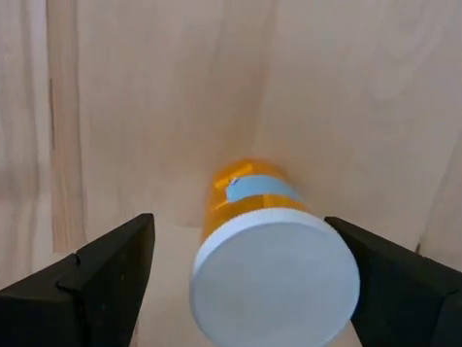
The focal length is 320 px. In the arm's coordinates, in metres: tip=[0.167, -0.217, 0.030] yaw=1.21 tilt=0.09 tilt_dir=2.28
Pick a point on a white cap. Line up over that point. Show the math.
White cap: at (276, 275)
Going straight down, the gripper lands at: (243, 232)
Error right in the picture ≈ 0.003 m
Error up in the picture ≈ 0.006 m, after correcting for the viewing angle (in raw pixels, the point is below the landing spot)
Picture right, in the arm's axes = (cos(yaw), sin(yaw)) = (cos(1.21), sin(1.21)) = (0.353, 0.936)
Picture up, in the arm's axes = (-sin(yaw), cos(yaw)) = (-0.936, 0.353)
Move = error right × picture right + error up × picture up = 0.003 × (0.353, 0.936) + 0.006 × (-0.936, 0.353) = (-0.005, 0.005) m
Goal = tip + move = (0.167, -0.217) + (-0.005, 0.005) = (0.162, -0.212) m
Length of the move = √((-0.005)² + 0.005²) = 0.007 m
Already lined up (within 0.02 m)? 0.007 < 0.02, so yes
